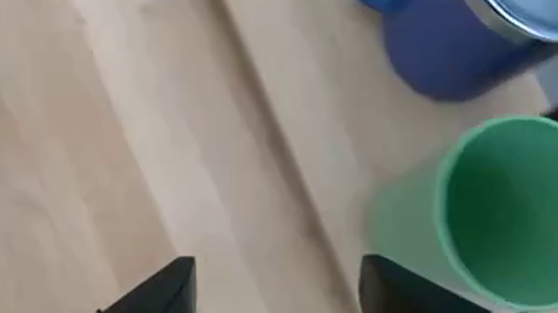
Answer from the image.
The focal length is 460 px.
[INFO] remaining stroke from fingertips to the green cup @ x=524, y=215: 5 inches.
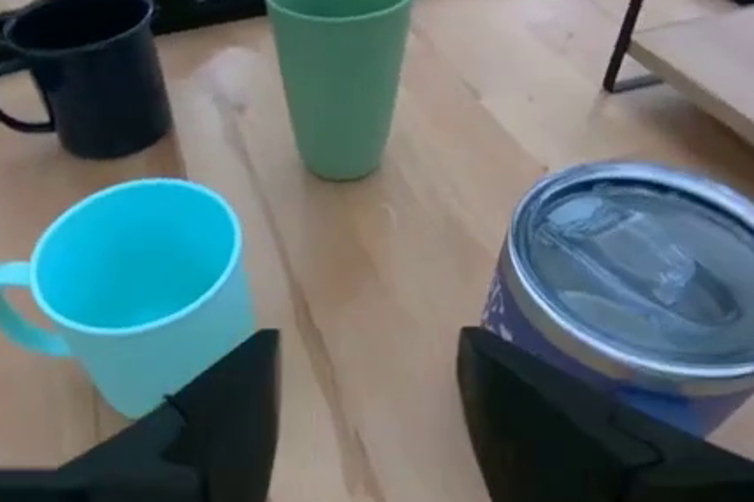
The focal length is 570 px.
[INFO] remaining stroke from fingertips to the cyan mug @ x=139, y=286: 7 inches.
